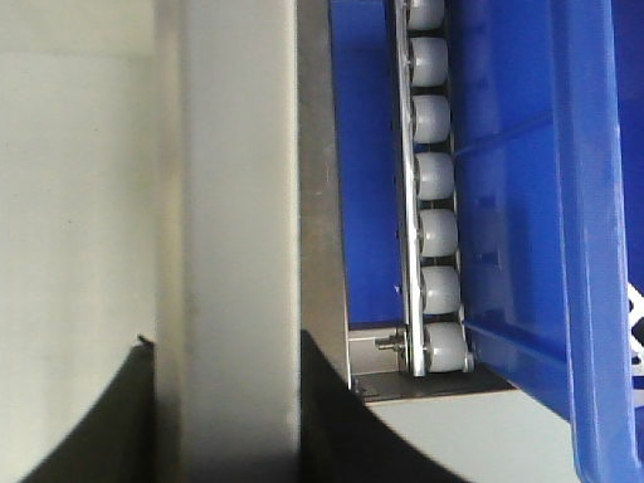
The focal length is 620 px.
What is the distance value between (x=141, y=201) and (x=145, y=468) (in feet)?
0.792

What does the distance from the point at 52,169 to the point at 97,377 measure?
3.93 inches

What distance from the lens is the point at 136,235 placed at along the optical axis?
12.17 inches

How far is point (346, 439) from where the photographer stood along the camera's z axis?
83 mm

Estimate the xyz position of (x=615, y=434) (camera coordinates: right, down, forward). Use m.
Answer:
(0.078, 0.051, 0.164)

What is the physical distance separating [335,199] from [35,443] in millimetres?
175

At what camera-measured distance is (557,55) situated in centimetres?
17.1

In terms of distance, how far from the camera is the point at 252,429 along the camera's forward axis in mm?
90

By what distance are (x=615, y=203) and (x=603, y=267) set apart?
0.018 metres

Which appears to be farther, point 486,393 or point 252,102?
point 486,393

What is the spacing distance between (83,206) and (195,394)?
22.4 cm

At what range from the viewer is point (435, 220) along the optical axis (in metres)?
0.355

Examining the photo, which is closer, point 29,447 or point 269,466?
point 269,466

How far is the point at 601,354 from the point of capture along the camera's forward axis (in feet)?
0.539

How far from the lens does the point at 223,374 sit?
8.8cm

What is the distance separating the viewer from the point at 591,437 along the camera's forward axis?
0.166 meters

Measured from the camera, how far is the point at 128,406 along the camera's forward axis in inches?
3.70

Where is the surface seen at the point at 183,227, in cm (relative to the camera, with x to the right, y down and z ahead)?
(-1.9, -0.2, 8.6)

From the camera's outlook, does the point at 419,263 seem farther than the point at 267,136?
Yes

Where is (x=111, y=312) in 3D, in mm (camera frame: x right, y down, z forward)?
(-98, 33, 297)
